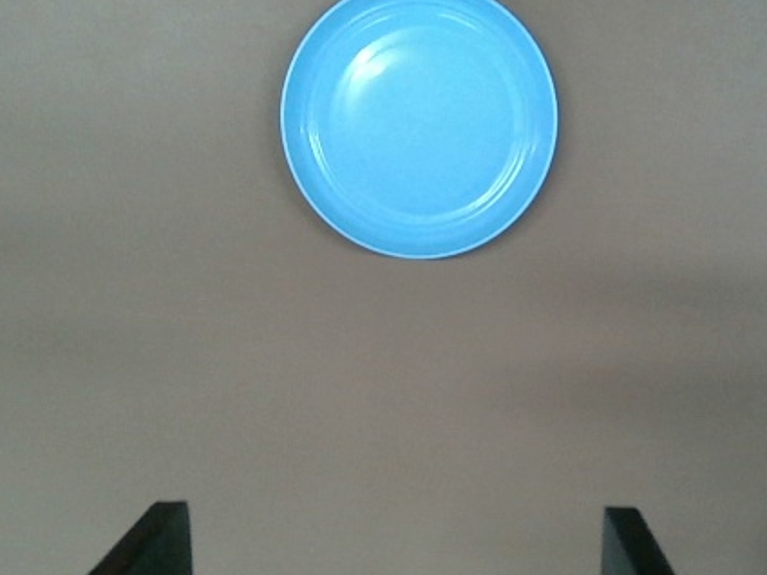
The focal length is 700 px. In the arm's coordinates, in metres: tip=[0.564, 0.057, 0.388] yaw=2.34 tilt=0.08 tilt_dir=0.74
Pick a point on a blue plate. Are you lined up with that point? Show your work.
Blue plate: pixel (418, 116)
Spot straight below the gripper: (431, 253)
Gap right in the image ≈ -0.007 m
Gap up in the image ≈ 0.100 m
Image right, in the arm's axes = (cos(yaw), sin(yaw)) = (cos(2.34), sin(2.34)) = (-0.696, 0.718)
Image up, in the arm's axes = (-sin(yaw), cos(yaw)) = (-0.718, -0.696)
Move = gap right · image right + gap up · image up = -0.007 · (-0.696, 0.718) + 0.100 · (-0.718, -0.696) = (-0.067, -0.075) m
Goal = tip + move = (0.564, 0.057) + (-0.067, -0.075) = (0.497, -0.018) m
Distance to move = √((-0.067)² + (-0.075)²) = 0.101 m
Lined up (within 0.02 m)? 0.101 ≥ 0.02, so no
